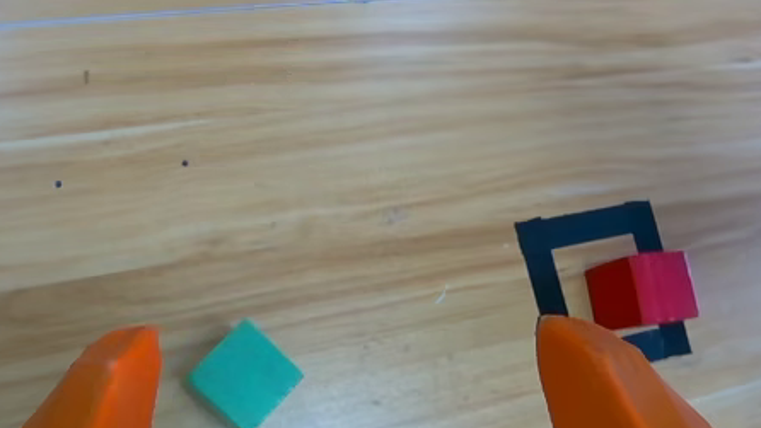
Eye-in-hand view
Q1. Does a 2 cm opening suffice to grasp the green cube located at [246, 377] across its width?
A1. No.

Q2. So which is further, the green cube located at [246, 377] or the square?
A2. The square.

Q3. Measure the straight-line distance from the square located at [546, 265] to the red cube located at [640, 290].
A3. 5.5 cm.

